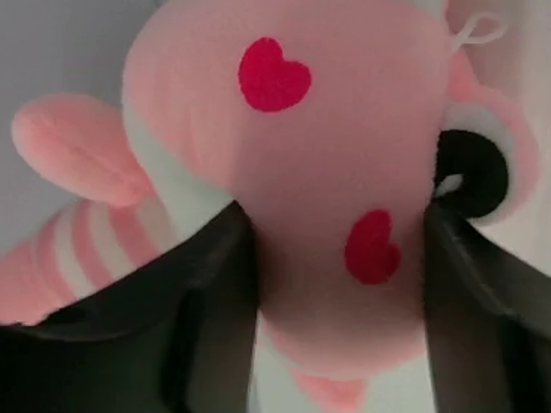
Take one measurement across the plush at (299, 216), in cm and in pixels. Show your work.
Physical size: about 10.0 cm
Edge pixels: (152, 16), (404, 360)
Size in the image = sqrt((404 - 152)^2 + (360 - 16)^2) = 426 px
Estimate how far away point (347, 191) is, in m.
0.127
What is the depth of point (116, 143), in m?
0.154
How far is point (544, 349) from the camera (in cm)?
6.1
